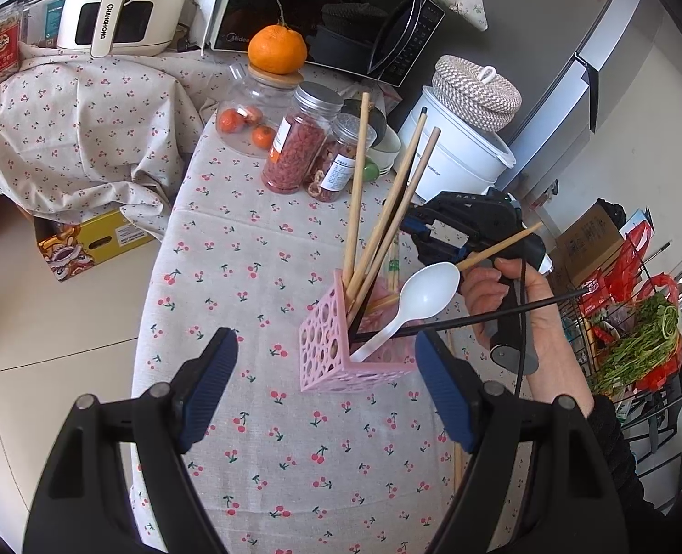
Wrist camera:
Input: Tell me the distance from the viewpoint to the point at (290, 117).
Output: 10.7 in
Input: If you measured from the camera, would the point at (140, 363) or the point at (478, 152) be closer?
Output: The point at (140, 363)
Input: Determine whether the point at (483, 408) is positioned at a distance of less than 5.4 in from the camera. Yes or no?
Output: Yes
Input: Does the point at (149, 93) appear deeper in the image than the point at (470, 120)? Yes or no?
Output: No
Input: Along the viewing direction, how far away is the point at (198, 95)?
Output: 14.3 in
